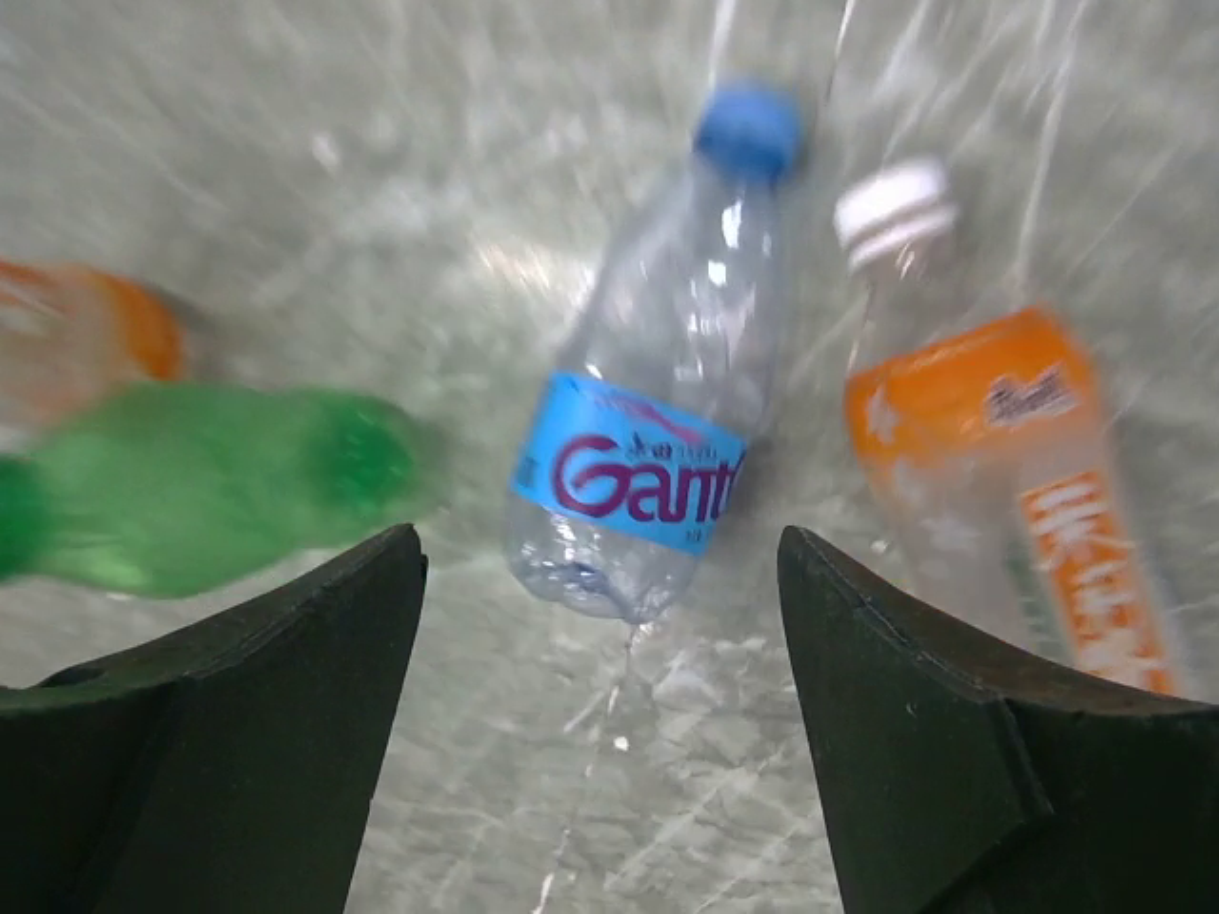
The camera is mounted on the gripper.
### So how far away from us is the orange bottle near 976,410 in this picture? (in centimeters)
It's roughly 18.4 cm from the lens.

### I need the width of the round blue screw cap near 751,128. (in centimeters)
My estimate is 3.2 cm.

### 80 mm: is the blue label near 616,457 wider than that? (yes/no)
no

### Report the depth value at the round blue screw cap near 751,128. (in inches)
Maybe 8.8 in.

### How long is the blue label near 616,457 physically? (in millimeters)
Maybe 60 mm.

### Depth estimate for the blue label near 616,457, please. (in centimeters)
Approximately 20.3 cm.

